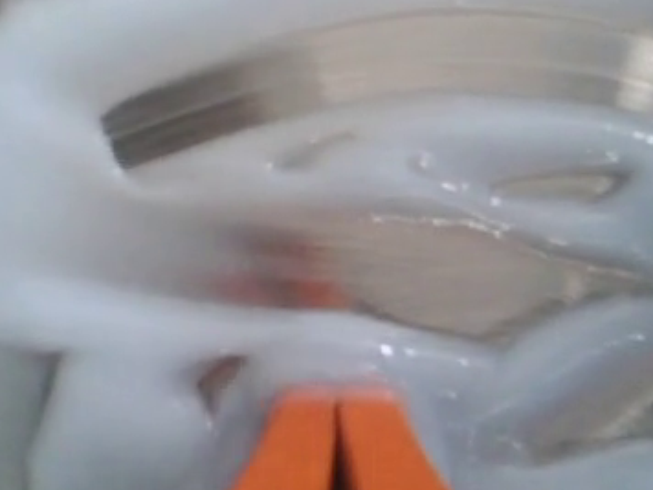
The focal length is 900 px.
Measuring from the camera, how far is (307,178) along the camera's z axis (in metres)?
0.116

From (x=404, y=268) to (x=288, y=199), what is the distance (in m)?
0.018

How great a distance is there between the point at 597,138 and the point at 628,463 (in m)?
0.048

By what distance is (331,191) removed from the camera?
11.7 cm

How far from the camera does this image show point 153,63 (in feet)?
0.362

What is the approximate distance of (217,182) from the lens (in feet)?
0.378

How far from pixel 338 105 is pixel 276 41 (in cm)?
1.1

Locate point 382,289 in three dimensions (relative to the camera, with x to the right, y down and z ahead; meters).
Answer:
(0.008, 0.006, 0.121)

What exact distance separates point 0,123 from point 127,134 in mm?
15

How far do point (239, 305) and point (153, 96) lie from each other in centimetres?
2.9

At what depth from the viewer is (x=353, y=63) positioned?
0.374 feet

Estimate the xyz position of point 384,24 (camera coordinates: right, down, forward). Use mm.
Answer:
(7, -28, 113)

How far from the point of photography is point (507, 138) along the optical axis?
119 millimetres

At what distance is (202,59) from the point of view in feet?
0.365

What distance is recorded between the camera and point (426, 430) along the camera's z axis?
0.126 metres

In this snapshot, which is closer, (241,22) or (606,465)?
(241,22)

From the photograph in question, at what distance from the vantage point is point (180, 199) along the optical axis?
4.53 inches

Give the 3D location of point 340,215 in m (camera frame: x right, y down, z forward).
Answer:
(0.002, -0.004, 0.118)

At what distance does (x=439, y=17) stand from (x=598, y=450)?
6.5cm
